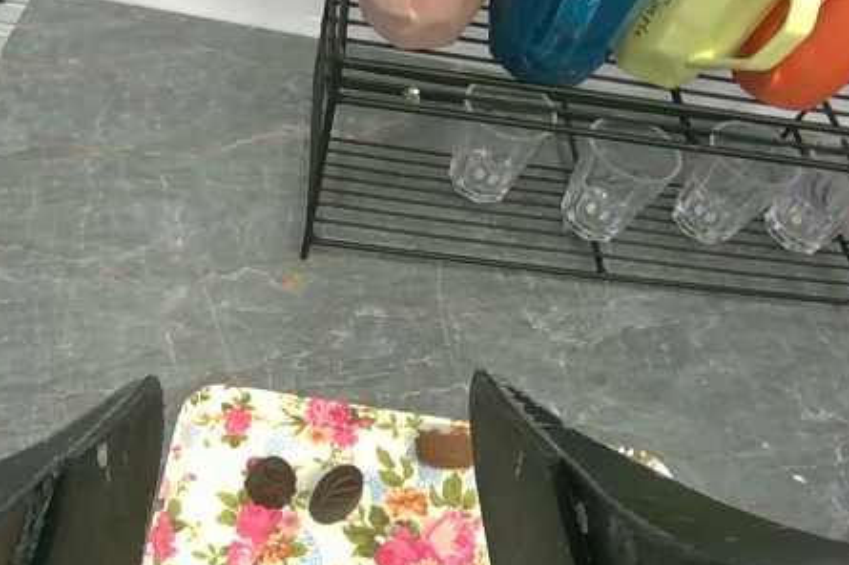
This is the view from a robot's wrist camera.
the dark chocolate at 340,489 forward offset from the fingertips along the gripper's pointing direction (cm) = 10.3
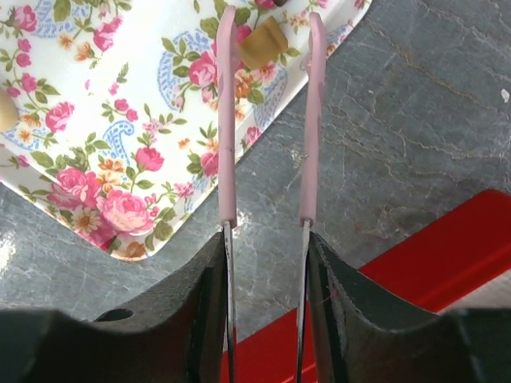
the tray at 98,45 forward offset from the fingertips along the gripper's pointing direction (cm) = 10.4
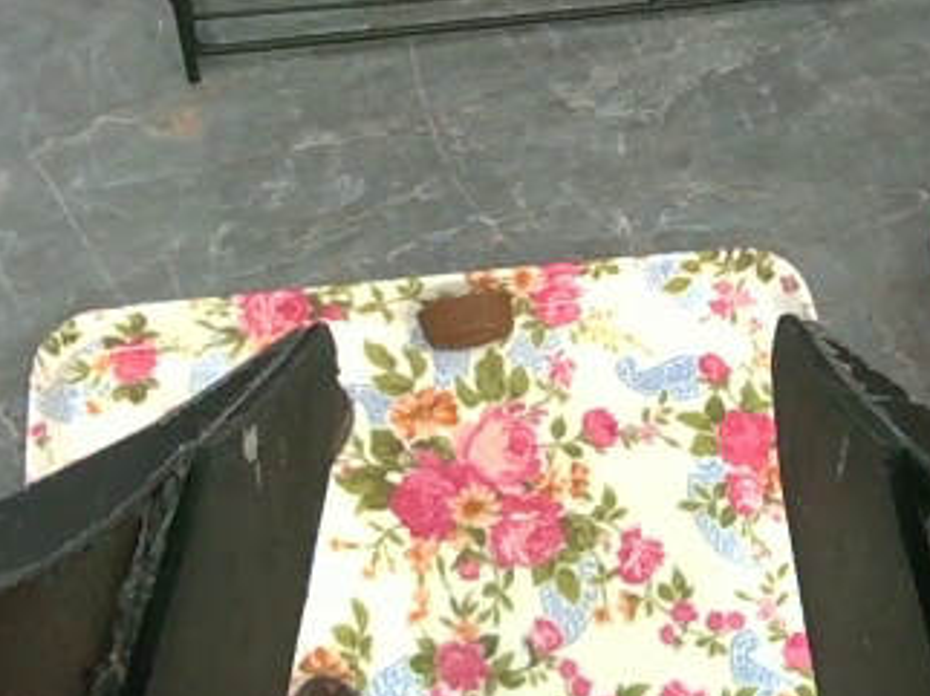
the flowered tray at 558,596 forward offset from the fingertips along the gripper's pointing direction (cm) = 6.7
